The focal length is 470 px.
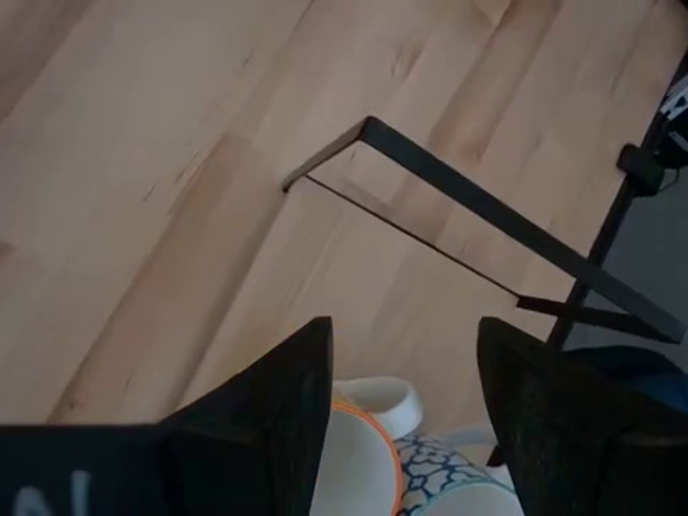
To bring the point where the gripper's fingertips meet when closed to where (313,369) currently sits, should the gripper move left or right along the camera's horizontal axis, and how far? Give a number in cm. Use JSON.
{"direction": "left", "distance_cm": 2.2}

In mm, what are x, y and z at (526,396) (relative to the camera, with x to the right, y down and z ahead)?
(32, 24, 79)

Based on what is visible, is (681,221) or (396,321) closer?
(396,321)

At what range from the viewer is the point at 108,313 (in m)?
0.319

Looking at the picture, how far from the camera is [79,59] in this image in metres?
0.308

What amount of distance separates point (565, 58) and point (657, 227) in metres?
1.510

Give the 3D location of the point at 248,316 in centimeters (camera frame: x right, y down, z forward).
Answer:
(-6.1, 3.7, 30.3)

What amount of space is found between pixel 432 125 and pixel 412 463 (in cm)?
26.1

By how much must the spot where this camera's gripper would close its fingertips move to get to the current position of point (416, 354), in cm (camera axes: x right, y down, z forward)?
(3.7, 5.1, 23.1)

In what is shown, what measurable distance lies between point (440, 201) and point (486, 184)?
4.8cm

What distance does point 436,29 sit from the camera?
0.381 meters

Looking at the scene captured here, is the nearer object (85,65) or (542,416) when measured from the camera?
(542,416)

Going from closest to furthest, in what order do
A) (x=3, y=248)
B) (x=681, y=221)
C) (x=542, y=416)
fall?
(x=542, y=416), (x=3, y=248), (x=681, y=221)

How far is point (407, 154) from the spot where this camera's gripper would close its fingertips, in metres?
0.097

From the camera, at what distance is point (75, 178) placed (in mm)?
310

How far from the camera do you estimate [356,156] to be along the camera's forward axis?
0.365 meters

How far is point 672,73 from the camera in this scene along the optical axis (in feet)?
1.514

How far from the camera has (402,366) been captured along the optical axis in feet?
1.104

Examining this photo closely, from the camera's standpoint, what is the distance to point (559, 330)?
1.397 ft

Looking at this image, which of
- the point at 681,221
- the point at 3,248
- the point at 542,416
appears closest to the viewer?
the point at 542,416

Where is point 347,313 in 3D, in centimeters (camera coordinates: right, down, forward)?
(0.3, 3.8, 32.2)

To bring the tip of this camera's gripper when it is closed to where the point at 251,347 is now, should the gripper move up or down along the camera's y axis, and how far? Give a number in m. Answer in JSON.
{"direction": "down", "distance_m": 0.038}

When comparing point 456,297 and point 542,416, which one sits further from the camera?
point 456,297

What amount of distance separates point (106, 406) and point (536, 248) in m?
0.293

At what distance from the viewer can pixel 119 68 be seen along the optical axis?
0.315m

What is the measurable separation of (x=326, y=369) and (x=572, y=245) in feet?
1.336

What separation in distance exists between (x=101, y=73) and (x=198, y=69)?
0.201ft
